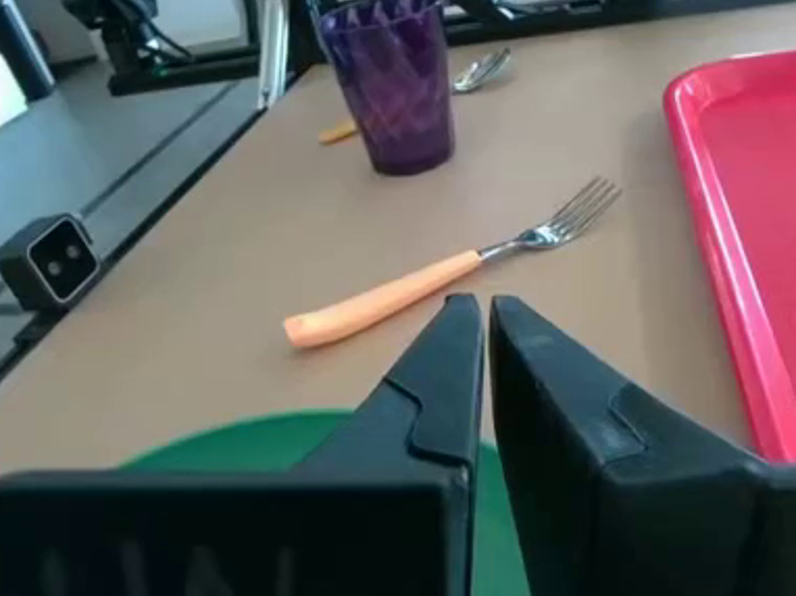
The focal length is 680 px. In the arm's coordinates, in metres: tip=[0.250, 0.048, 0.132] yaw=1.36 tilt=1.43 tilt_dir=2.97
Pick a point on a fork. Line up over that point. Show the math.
Fork: pixel (446, 271)
Spot straight below the gripper: below the image
Error right in the image ~ -0.033 m
Error up in the image ~ 0.224 m
Image right, in the arm's axes = (cos(yaw), sin(yaw)) = (cos(1.36), sin(1.36)) = (0.209, 0.978)
Image up, in the arm's axes = (-sin(yaw), cos(yaw)) = (-0.978, 0.209)
Move = error right * image right + error up * image up = -0.033 * (0.209, 0.978) + 0.224 * (-0.978, 0.209) = (-0.226, 0.015) m
Goal = tip + move = (0.250, 0.048) + (-0.226, 0.015) = (0.024, 0.063) m
Length of the move = sqrt((-0.226)**2 + 0.015**2) = 0.226 m
Already lined up (within 0.02 m)? 0.226 >= 0.02, so no
